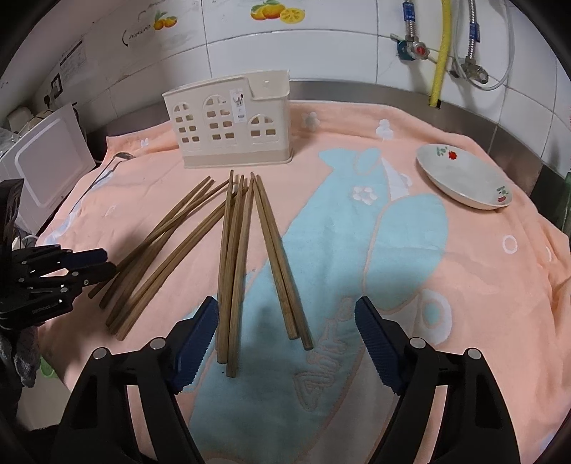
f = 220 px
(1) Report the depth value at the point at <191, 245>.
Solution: 219mm.
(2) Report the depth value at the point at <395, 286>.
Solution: 173mm.
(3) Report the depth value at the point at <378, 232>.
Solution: 216mm.
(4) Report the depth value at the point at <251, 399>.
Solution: 123mm.
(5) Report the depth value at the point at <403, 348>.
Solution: 67mm.
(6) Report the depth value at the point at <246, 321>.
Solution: 164mm.
